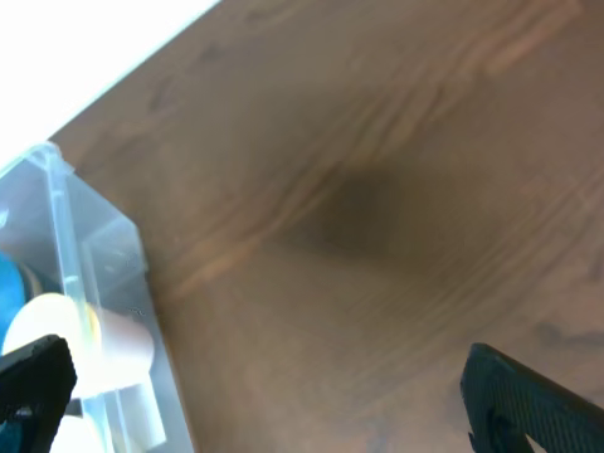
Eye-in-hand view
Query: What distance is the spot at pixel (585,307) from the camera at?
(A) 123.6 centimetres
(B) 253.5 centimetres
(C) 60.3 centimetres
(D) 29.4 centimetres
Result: D
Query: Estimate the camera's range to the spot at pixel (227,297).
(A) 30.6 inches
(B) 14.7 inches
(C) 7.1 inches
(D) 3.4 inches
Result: B
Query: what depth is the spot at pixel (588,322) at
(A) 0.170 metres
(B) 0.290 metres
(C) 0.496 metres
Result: B
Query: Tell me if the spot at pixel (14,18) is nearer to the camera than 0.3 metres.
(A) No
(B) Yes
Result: A
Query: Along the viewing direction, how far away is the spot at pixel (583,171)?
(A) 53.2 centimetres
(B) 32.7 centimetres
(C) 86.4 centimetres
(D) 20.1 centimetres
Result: B
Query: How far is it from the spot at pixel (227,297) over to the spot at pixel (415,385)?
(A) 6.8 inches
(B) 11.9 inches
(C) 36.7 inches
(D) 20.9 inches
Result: A
